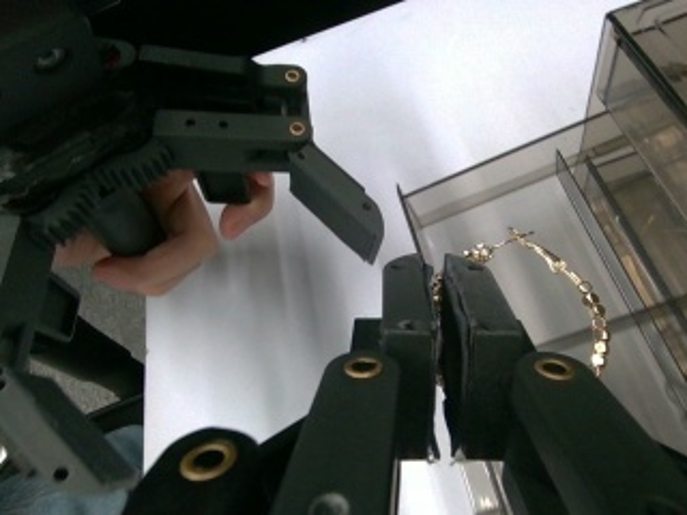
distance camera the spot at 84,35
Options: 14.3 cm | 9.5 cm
14.3 cm
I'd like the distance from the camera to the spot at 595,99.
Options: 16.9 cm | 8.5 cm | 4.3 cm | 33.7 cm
16.9 cm
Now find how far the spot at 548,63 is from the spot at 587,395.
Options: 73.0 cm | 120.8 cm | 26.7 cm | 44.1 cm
26.7 cm
